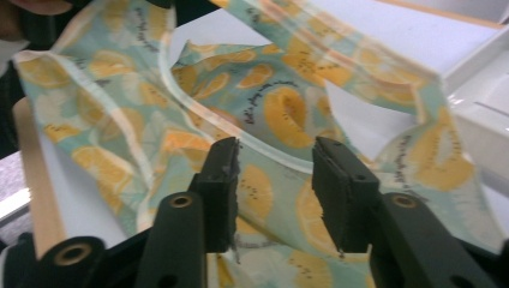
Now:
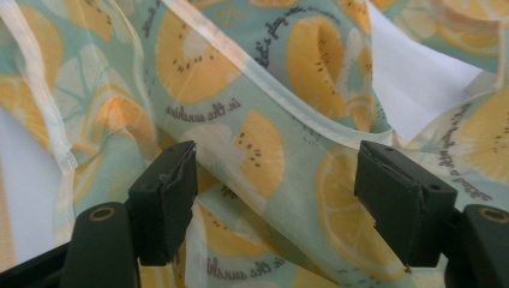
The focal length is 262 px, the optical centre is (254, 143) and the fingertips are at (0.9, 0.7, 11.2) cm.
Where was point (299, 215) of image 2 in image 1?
[287, 226]
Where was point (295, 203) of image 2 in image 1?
[283, 218]
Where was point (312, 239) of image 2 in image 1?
[299, 240]
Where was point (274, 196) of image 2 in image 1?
[268, 216]
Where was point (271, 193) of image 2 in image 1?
[266, 215]
